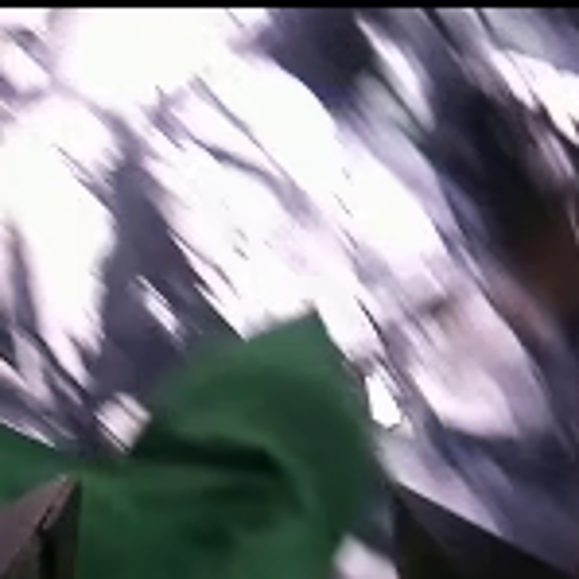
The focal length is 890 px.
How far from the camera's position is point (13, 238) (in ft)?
0.875

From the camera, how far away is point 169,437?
258 mm

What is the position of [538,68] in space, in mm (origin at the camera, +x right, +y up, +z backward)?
(58, 52, -224)

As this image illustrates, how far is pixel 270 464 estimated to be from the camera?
25.0 centimetres

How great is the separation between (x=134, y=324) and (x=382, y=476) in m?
0.085

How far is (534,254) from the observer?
0.231m

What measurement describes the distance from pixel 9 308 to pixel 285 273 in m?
0.089

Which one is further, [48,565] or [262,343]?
[262,343]

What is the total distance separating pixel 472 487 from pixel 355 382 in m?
0.043

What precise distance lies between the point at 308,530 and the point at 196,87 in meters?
0.127

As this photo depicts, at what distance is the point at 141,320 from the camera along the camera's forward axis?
0.856 feet

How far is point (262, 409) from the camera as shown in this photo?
0.824 feet

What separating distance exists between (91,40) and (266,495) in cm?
13.6

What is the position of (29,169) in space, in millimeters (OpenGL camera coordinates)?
(-76, 36, -261)

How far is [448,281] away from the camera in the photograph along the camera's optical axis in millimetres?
237

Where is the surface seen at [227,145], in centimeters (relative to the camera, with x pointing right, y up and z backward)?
(-1.7, 3.9, -24.5)

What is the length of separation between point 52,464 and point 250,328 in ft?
0.266

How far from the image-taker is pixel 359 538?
0.840ft

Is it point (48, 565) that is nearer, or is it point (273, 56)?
point (48, 565)

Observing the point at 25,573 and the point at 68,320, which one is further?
the point at 68,320

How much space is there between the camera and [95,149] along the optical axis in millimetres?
255
